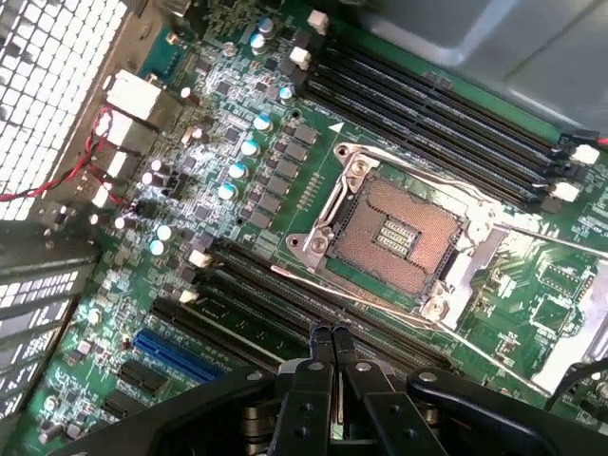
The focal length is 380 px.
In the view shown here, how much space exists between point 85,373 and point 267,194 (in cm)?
15.0

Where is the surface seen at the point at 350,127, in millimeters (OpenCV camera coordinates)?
(25, -57, 203)

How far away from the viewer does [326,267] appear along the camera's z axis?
20.3 centimetres

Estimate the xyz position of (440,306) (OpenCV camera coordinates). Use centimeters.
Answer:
(7.1, 3.9, 19.4)

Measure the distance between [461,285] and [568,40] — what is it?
0.373 ft

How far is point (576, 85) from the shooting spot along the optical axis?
162 millimetres

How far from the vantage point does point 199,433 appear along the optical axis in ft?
0.281

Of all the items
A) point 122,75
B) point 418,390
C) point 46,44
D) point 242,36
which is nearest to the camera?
point 418,390

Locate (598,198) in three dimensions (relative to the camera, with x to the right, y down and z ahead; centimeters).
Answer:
(15.5, -1.8, 19.4)

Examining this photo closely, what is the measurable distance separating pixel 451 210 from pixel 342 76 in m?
0.093

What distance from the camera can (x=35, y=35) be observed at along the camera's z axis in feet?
0.450

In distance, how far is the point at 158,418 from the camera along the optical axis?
82 mm

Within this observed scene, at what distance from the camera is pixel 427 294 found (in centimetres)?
19.7

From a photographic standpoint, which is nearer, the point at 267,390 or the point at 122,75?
the point at 267,390

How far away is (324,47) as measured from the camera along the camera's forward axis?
19.2 cm

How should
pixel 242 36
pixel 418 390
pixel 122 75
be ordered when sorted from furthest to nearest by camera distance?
pixel 242 36 > pixel 122 75 > pixel 418 390

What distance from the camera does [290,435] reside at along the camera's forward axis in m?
0.073

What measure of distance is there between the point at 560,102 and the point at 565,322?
0.371 feet

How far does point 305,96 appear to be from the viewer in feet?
0.660

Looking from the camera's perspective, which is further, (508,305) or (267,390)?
(508,305)

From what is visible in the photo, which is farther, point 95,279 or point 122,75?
point 95,279

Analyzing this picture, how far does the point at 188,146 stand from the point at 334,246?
0.099m

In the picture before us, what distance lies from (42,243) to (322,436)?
7.17 inches
